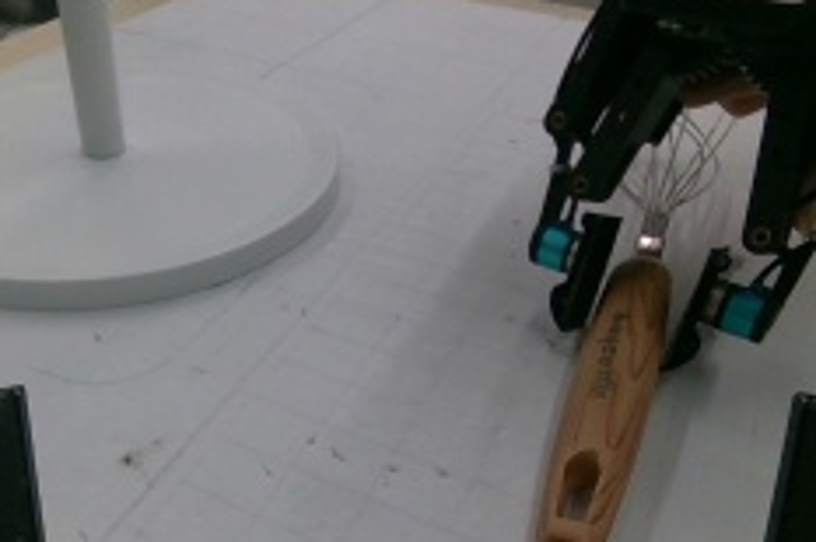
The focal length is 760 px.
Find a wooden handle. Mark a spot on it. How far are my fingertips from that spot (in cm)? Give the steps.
Where the fingertips would meet: pixel (390, 428), depth ≈ 11.4 cm
Wooden handle: pixel (621, 344), depth ≈ 23.6 cm
Forward = object depth - fingertip depth = 23.6 - 11.4 = 12.2 cm
Right of the fingertips ≈ 8.2 cm
Down from the fingertips ≈ -1.8 cm
Total distance = √(forward² + right² + down²) = √(12.2² + 8.2² + (-1.8)²) = 14.8 cm
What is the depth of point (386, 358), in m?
0.26
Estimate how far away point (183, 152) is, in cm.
34.9
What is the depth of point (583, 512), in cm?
19.8
